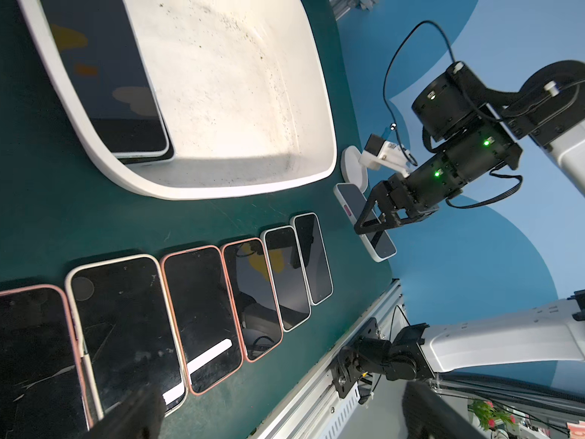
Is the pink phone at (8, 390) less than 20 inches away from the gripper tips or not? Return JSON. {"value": true}
